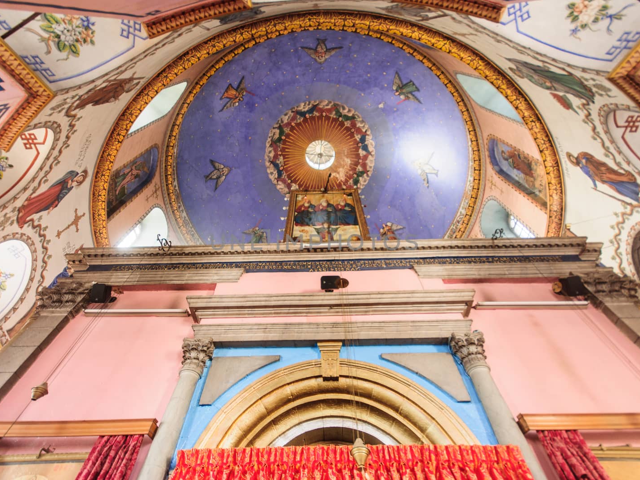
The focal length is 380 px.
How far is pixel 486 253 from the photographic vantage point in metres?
8.35

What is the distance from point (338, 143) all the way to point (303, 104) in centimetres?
189

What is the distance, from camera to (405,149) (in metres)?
13.9

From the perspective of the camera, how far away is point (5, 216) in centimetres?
759

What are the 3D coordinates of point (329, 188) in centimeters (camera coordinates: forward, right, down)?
(1369, 33, -184)

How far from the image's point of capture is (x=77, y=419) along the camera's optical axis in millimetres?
5211

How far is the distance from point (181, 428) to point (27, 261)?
626cm

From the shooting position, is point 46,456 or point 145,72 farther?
point 145,72

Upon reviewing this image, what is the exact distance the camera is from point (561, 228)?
9.41 meters

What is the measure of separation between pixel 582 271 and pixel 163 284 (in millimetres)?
8504

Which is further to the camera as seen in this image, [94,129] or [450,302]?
[94,129]

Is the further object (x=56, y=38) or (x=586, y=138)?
(x=586, y=138)

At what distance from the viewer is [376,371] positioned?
5780 mm

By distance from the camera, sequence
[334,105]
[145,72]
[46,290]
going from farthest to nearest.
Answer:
[334,105], [145,72], [46,290]

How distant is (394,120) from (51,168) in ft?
34.3

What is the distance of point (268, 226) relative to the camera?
1431 cm

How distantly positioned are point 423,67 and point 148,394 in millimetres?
11603

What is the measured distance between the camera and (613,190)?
837 centimetres

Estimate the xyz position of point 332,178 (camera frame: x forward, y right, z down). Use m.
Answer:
(14.33, 0.47, -2.30)

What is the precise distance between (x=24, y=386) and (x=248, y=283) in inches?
154

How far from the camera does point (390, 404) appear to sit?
5486 millimetres

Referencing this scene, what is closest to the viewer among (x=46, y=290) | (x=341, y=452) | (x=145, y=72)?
(x=341, y=452)

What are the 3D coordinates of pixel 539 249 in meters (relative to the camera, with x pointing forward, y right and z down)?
(8.34, 4.75, 0.20)
